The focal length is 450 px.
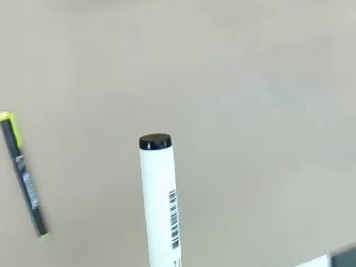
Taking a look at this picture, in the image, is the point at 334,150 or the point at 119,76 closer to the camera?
the point at 119,76

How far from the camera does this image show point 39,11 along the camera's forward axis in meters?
0.421

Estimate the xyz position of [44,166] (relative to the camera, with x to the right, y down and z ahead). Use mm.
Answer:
(-133, 32, 434)

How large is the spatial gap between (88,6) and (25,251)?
0.854 feet

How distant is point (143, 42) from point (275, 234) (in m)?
0.243

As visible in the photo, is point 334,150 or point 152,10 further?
point 334,150

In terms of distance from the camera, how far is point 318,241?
1.545 feet

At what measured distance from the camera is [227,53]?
44.4 cm

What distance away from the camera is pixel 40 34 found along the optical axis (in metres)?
0.423

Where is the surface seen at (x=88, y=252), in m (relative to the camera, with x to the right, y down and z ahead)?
(-0.093, 0.123, 0.445)

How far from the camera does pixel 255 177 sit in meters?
0.457

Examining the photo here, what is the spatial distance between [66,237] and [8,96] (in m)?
0.157

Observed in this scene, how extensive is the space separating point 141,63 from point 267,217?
0.676 ft

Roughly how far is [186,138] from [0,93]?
193 millimetres

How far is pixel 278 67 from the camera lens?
17.75 inches

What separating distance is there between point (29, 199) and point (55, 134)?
7.2cm

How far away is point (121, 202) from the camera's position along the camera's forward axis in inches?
17.50

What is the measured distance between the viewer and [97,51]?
0.430 meters

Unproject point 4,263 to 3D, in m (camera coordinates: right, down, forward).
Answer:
(-0.185, 0.136, 0.436)

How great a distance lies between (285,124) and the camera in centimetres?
45.6
